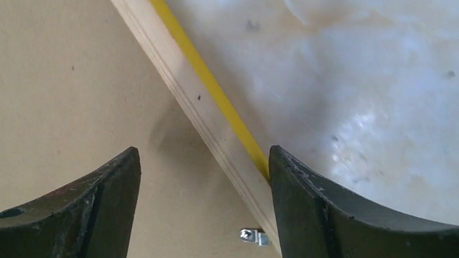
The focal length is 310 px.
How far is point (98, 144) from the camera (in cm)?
18.2
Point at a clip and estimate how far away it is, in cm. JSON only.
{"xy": [255, 236], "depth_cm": 17.1}
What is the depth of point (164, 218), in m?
0.183
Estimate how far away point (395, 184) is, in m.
0.149
